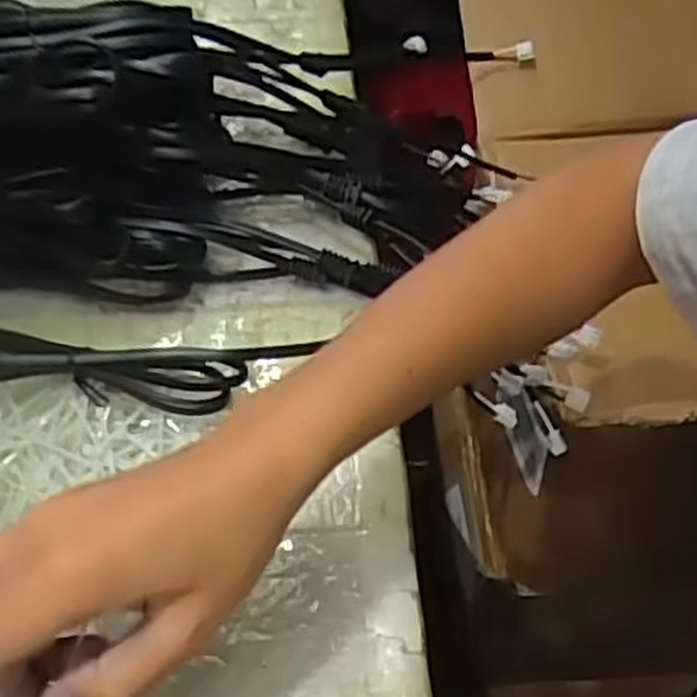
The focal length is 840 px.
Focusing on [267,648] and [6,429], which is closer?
[267,648]

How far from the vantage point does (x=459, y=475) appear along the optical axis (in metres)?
0.845

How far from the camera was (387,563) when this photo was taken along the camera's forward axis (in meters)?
0.390

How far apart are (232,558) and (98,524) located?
46mm

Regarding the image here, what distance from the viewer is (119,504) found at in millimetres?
290

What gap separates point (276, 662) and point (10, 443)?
0.181 meters

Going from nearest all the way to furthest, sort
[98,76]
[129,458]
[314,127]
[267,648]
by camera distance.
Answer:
[267,648] < [129,458] < [98,76] < [314,127]

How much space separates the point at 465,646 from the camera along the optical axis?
0.920 m

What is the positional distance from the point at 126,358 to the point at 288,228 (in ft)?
0.547

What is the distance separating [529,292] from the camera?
36.3cm

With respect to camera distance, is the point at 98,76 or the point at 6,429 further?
the point at 98,76

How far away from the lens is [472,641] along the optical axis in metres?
0.924

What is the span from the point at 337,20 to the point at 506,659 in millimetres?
653

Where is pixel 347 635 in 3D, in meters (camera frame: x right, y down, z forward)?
(-0.001, 0.129, 0.362)

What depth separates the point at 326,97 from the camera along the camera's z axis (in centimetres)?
63.2

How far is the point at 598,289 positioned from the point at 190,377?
21.2 centimetres

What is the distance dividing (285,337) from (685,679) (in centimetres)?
66.0

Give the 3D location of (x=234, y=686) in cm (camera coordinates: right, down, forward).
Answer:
(-5.0, 14.6, 34.6)

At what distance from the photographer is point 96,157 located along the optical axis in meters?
0.528

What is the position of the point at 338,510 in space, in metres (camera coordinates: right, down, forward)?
(-0.005, 0.081, 0.413)

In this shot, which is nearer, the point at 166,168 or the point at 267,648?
the point at 267,648

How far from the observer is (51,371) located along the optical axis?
0.468m

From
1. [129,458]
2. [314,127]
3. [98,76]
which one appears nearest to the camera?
[129,458]
